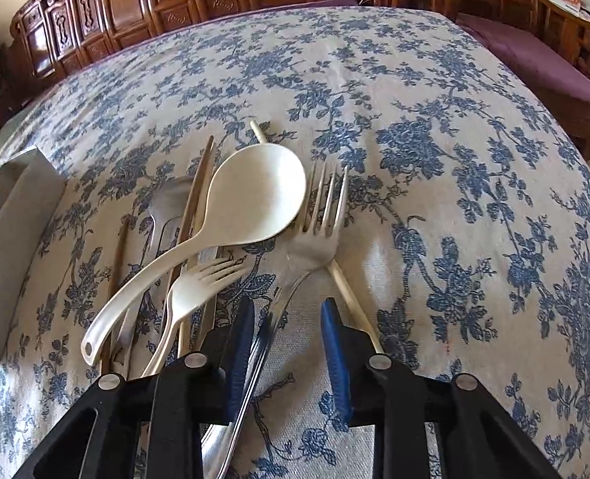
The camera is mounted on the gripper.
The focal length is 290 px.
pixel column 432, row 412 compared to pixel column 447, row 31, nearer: Pixel column 432, row 412.
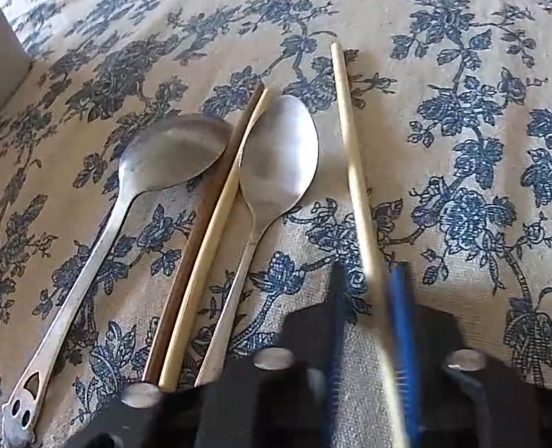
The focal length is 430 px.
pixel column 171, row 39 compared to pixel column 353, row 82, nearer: Pixel column 353, row 82.
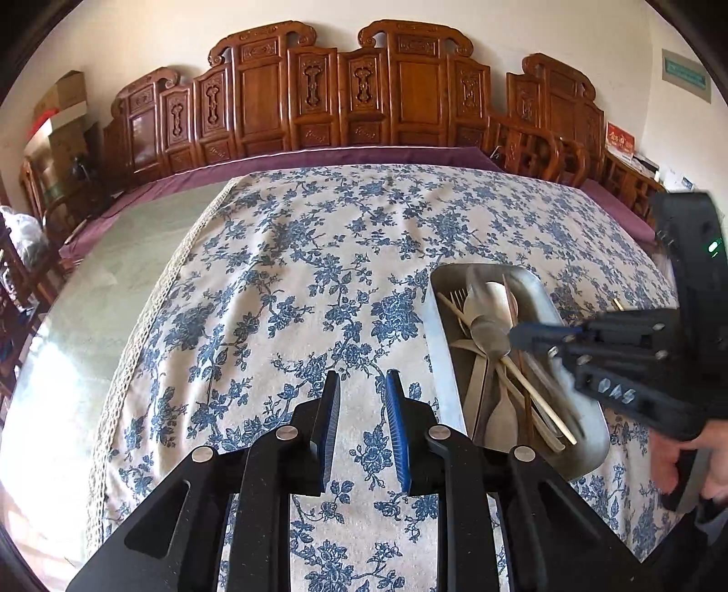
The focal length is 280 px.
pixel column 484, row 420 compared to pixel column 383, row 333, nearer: Pixel column 484, row 420.
